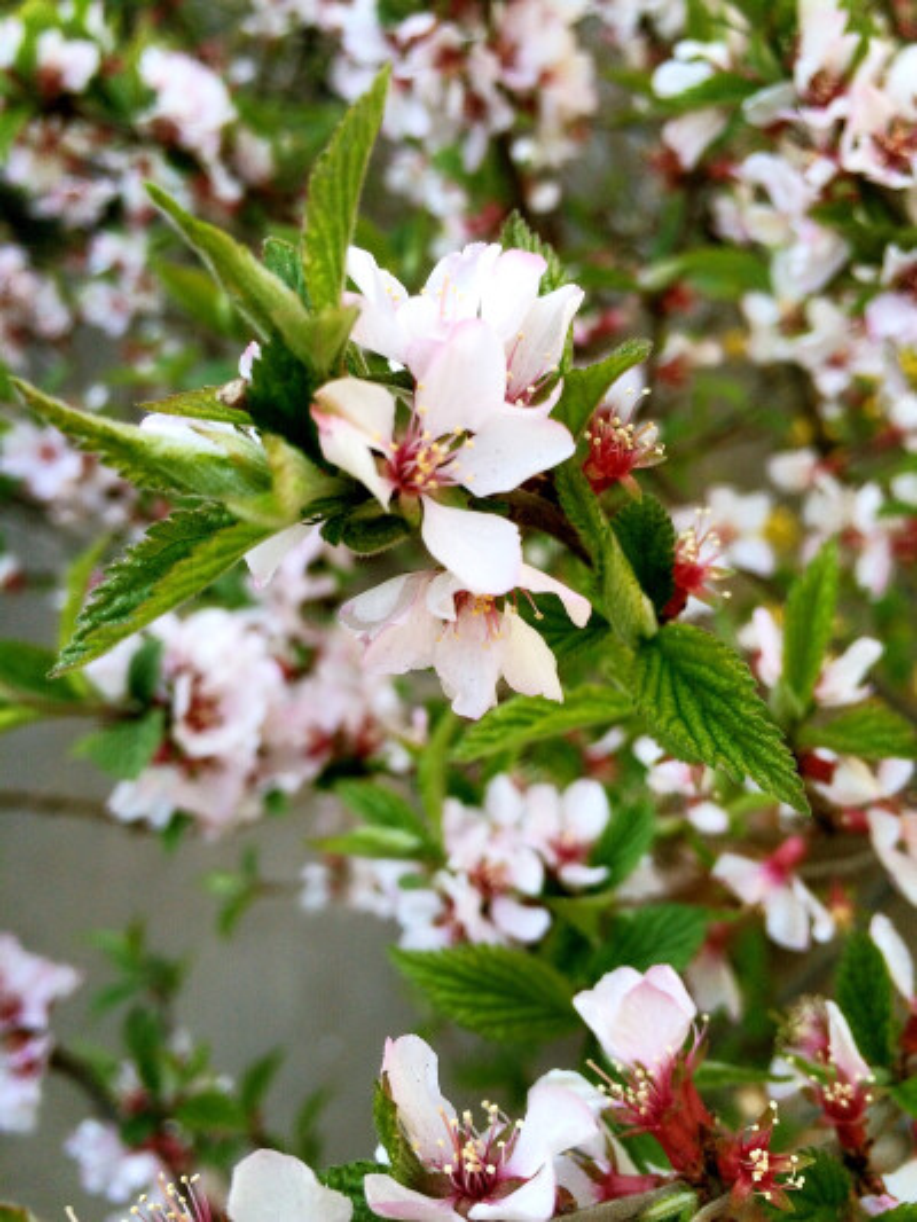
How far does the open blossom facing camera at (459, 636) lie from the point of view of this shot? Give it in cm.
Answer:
Approx. 15.0cm
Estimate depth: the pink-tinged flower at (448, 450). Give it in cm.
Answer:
Approx. 14.3cm
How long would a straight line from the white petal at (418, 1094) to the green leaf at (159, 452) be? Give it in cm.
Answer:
Approx. 6.1cm
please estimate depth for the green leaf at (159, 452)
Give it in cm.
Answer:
Approx. 13.7cm
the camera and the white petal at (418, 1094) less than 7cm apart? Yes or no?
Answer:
No
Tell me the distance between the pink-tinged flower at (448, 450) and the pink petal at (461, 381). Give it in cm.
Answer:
Approx. 0.9cm
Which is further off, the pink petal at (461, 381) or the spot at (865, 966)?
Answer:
The spot at (865, 966)
